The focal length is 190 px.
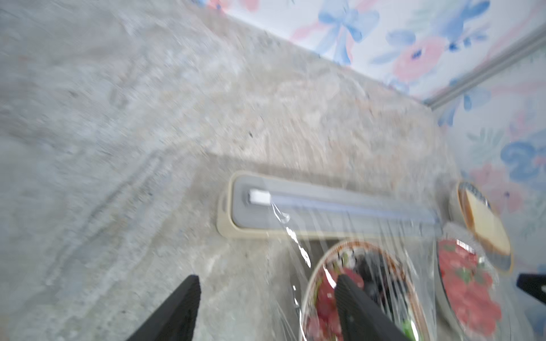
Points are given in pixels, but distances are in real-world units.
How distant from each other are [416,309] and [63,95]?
0.478 metres

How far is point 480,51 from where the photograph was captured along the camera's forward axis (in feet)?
1.750

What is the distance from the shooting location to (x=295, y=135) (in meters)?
0.316

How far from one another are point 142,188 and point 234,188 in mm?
98

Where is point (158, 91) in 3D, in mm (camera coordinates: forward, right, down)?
(237, -137, -96)

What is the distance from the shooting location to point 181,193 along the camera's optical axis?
0.208 m

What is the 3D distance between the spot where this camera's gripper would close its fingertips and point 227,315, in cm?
13.0

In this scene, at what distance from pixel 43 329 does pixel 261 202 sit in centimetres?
17.9

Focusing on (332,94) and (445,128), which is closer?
(332,94)

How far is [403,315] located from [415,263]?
0.149 meters

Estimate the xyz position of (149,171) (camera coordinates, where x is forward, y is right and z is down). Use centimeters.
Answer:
(20.2, -12.6, -0.2)

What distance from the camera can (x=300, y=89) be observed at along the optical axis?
14.37 inches

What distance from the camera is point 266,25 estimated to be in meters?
0.399

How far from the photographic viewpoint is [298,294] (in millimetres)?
226

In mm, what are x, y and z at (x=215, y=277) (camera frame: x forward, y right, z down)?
(195, -55, 99)

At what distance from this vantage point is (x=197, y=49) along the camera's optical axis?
28.8 cm

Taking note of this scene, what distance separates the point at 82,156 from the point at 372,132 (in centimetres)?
48.4

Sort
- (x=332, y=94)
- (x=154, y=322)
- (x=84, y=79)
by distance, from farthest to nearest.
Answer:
(x=332, y=94) > (x=84, y=79) > (x=154, y=322)

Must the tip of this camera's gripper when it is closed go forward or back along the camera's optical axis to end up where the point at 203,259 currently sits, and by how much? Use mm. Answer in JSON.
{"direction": "forward", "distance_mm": 101}

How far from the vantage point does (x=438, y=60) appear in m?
0.541

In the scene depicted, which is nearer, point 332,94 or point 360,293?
point 360,293

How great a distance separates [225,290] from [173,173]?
0.129 metres

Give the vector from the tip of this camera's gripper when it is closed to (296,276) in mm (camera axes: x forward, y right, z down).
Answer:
(138, 33, 67)

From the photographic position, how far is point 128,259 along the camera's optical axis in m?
0.170

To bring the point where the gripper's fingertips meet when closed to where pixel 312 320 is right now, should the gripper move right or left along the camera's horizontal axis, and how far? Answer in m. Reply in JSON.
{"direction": "right", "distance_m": 0.044}

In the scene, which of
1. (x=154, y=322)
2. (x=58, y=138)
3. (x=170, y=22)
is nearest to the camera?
(x=154, y=322)
